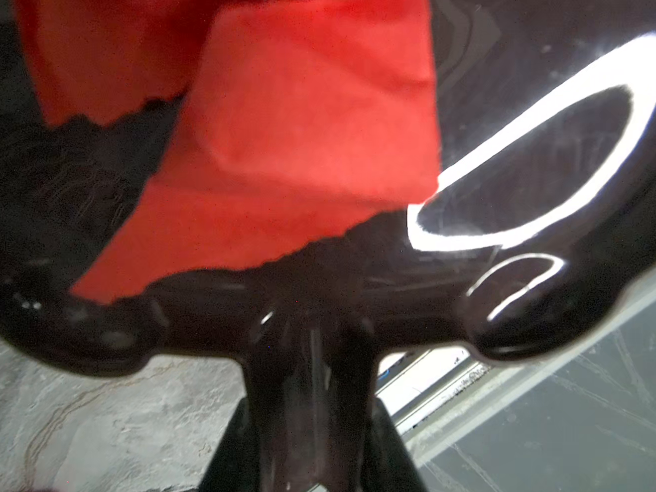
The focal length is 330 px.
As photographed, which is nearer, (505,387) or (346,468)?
(346,468)

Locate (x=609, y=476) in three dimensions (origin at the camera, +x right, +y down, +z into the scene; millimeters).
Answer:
(209, 160, 265)

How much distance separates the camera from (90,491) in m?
0.205

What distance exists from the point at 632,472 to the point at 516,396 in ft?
0.480

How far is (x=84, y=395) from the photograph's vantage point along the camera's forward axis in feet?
0.563

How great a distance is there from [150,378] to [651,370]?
0.293m

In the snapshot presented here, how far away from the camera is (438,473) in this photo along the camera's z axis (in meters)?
0.235

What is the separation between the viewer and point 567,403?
0.718 ft

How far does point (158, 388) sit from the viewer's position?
0.176 meters

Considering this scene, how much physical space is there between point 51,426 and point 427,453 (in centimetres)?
21.9

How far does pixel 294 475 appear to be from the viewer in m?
0.067

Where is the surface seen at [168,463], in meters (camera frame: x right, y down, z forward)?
(-0.097, 0.122, 0.203)

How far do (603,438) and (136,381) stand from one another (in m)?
0.301

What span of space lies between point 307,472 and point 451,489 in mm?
229

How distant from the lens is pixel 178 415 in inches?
7.34

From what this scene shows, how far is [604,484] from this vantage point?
0.270 m

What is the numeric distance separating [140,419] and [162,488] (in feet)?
0.195

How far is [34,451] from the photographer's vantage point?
0.184 meters

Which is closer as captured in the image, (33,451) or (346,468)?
(346,468)

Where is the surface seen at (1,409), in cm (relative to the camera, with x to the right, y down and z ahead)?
(-16.8, 7.8, 16.9)
